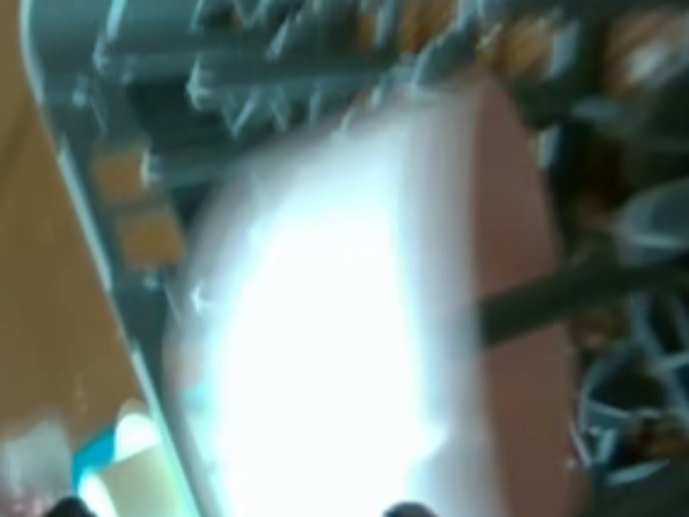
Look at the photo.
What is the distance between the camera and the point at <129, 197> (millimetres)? Approximately 323 mm
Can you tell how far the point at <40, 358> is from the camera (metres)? Approximately 0.83 m
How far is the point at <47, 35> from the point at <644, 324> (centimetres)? Approximately 26 cm
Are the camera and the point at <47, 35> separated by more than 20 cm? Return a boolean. True
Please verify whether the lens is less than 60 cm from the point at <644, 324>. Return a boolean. True
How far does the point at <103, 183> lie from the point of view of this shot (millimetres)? Approximately 321 mm
